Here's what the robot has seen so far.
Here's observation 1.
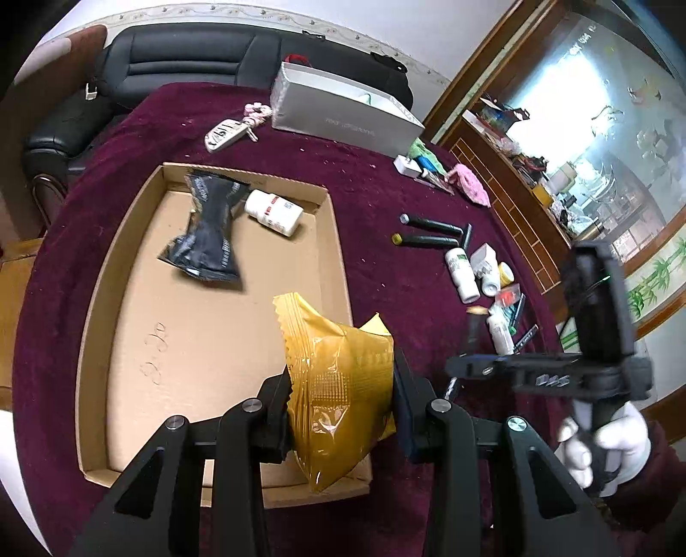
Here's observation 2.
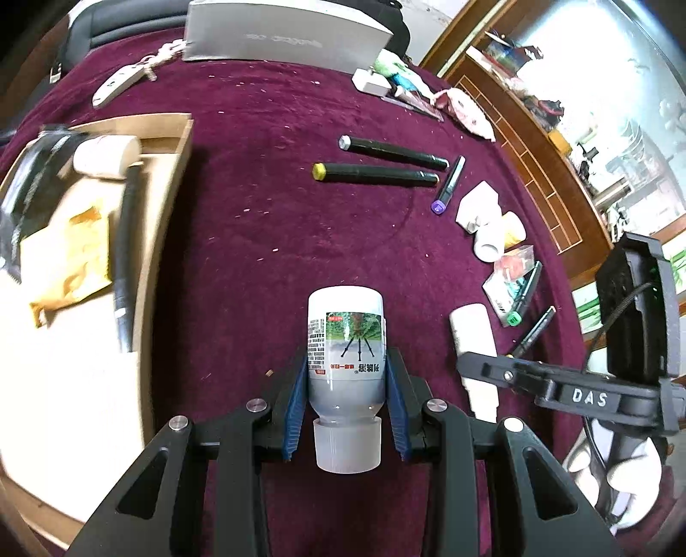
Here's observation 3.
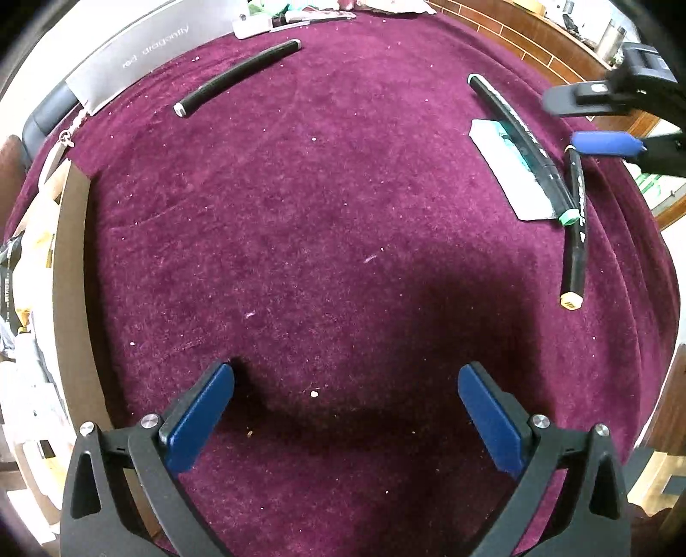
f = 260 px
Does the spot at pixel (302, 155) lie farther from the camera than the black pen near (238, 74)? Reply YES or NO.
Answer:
NO
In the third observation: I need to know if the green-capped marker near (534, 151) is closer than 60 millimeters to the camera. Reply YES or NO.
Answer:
NO
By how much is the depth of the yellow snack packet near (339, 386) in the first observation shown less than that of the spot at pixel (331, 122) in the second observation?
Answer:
177 millimeters
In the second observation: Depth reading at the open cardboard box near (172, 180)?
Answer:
131 millimeters
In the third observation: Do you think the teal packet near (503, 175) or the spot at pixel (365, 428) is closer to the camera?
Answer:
The spot at pixel (365, 428)
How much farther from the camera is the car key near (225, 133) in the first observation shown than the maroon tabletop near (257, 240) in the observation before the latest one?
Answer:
140 millimeters
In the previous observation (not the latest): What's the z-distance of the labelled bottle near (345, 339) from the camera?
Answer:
105 millimeters
